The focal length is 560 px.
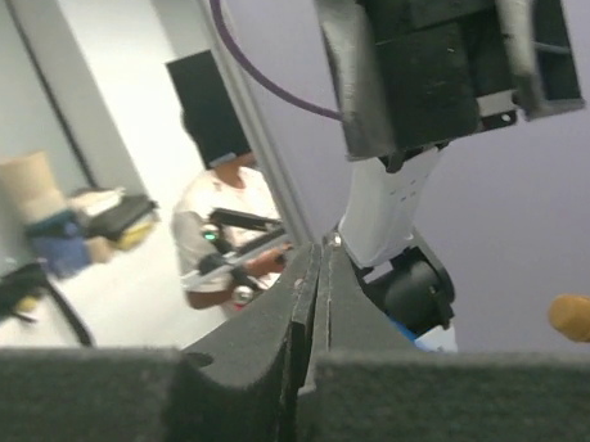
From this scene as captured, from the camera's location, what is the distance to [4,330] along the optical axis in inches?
97.49

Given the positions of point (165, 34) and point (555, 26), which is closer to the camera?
point (555, 26)

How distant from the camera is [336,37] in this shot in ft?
0.72

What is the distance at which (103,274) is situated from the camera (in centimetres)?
294.8

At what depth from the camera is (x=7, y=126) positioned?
2955 millimetres

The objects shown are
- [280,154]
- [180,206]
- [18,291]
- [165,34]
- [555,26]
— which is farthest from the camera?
[165,34]

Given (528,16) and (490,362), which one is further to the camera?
(528,16)

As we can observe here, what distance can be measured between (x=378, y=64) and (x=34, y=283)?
2700 mm

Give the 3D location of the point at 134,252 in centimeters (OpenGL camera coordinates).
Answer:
(-86.3, -16.6, -313.0)

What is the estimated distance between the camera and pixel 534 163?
74.3cm

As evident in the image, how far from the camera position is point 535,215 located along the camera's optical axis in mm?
768

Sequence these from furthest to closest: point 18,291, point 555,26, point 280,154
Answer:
point 18,291, point 280,154, point 555,26

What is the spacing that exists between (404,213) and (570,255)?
413 mm

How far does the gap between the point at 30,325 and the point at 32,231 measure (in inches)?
20.06

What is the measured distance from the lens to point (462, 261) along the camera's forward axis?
2.753 ft

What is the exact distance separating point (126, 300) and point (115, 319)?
12.5cm

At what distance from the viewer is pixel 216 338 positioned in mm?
87

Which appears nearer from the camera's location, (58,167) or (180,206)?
(180,206)

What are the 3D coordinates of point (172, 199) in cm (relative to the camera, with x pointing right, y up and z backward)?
(-72.4, 13.2, -342.7)

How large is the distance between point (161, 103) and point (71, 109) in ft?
1.70

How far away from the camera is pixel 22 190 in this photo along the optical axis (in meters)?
2.81

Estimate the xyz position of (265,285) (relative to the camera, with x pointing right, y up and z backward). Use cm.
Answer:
(-8.3, -19.0, -168.0)

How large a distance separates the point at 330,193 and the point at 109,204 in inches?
100.43
